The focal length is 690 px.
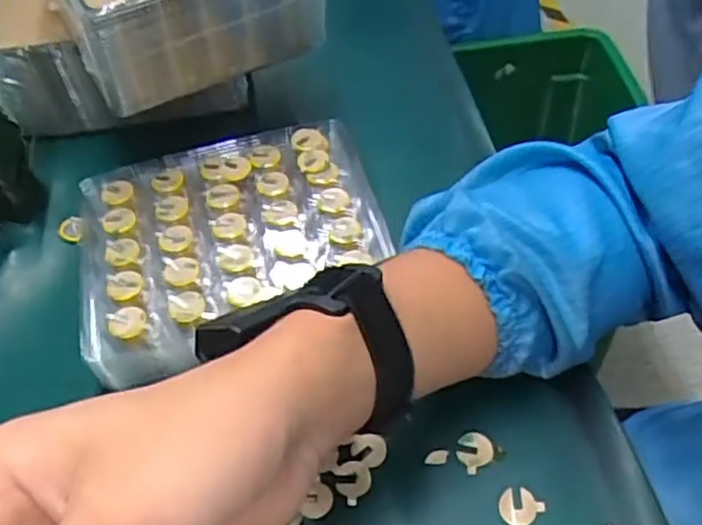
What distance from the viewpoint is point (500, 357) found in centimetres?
32.3

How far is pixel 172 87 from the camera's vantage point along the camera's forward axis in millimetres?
417

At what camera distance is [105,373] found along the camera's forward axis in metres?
0.364

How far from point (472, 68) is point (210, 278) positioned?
1.728ft

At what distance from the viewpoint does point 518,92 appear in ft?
2.870

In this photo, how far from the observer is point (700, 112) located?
319 millimetres

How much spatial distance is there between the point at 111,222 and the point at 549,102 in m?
0.667

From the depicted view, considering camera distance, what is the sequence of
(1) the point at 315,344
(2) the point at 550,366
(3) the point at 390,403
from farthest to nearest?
1. (2) the point at 550,366
2. (3) the point at 390,403
3. (1) the point at 315,344

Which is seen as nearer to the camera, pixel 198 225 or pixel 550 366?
pixel 550 366

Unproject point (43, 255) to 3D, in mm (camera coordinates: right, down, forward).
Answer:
(-200, -5, 448)

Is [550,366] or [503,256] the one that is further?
[550,366]

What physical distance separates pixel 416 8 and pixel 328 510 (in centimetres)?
61.3

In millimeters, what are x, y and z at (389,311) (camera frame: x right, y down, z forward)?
(16, 20, 276)

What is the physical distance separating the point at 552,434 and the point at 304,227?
6.96 inches

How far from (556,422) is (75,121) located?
39.4 cm

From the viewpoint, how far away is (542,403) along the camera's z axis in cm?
35.7

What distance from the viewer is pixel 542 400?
35.7 cm

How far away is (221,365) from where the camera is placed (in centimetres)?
24.6

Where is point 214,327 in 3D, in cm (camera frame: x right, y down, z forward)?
(-6.1, 2.9, 30.9)

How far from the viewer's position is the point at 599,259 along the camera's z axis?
1.088 feet

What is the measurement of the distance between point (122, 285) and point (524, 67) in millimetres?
618

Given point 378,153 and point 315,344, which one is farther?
point 378,153

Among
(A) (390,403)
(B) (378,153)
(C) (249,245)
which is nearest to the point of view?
(A) (390,403)
